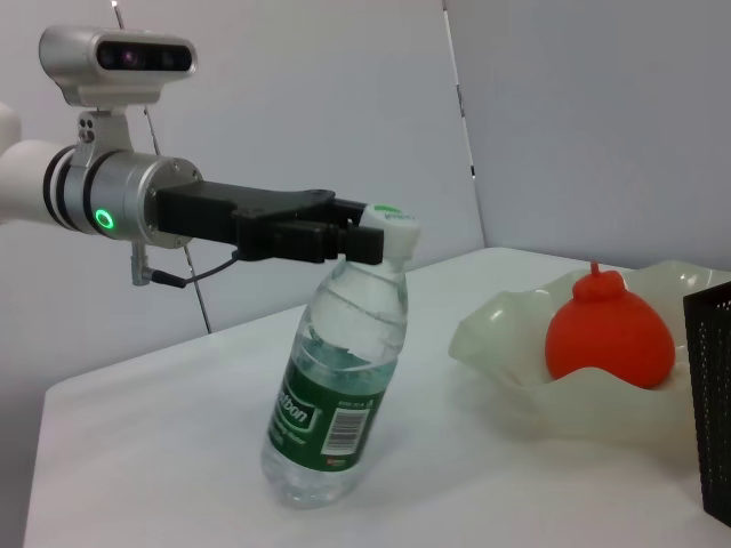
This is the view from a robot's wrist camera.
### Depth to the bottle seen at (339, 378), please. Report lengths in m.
0.373 m.

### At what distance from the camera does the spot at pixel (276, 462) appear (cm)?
40.4 cm.

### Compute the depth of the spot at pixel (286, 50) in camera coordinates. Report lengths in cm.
83.2 cm.

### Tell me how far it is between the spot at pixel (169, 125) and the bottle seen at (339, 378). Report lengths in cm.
52.3 cm.

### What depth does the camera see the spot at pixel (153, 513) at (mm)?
452 mm.

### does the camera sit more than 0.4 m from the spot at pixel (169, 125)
Yes.

